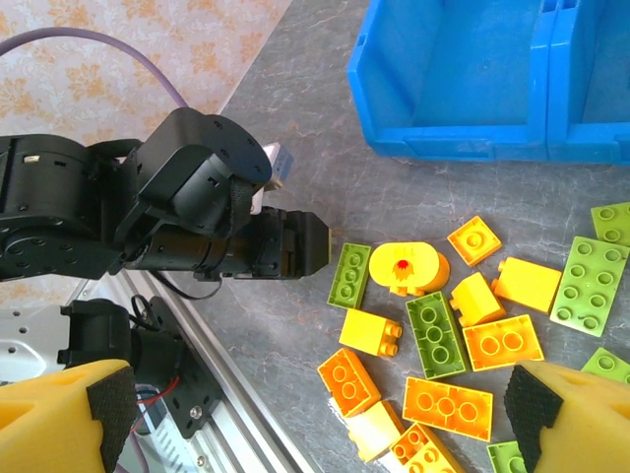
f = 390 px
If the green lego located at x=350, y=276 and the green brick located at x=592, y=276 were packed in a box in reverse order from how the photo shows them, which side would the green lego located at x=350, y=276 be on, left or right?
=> right
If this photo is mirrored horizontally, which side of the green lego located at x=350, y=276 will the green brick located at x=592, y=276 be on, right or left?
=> left
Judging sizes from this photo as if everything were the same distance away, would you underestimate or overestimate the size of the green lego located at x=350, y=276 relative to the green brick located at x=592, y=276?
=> underestimate
